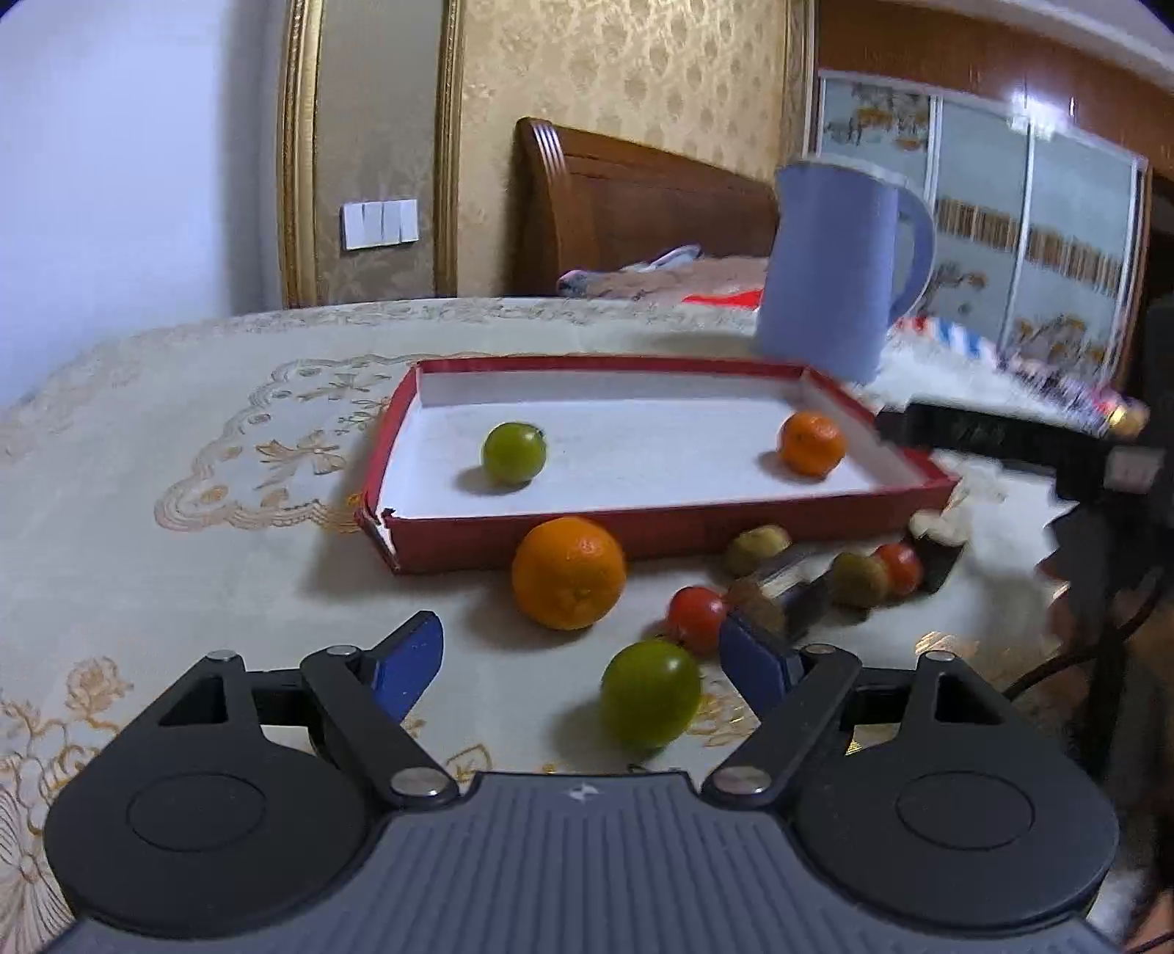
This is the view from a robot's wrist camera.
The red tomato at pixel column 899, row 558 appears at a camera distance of 23.2 cm.
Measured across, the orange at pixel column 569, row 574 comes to 4.3 cm.
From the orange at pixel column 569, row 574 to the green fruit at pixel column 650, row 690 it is 5.8 cm.
